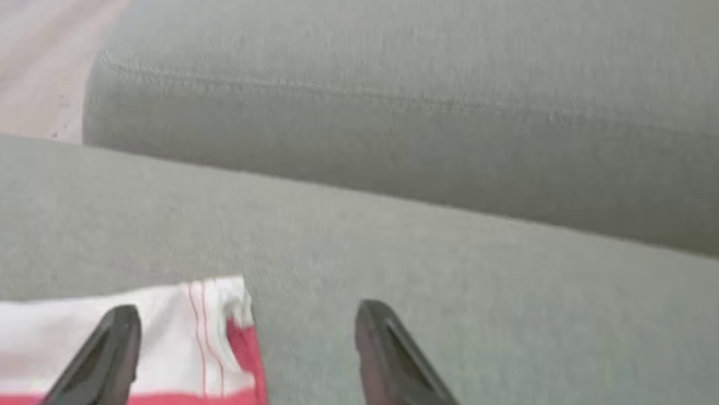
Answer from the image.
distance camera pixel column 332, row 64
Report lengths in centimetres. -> approx. 40.5 cm
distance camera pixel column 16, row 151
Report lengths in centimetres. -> approx. 26.3 cm
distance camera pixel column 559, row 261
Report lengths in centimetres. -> approx. 23.9 cm
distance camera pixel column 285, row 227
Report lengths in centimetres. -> approx. 23.2 cm
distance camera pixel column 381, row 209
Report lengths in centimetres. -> approx. 25.4 cm
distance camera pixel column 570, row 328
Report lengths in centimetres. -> approx. 20.4 cm
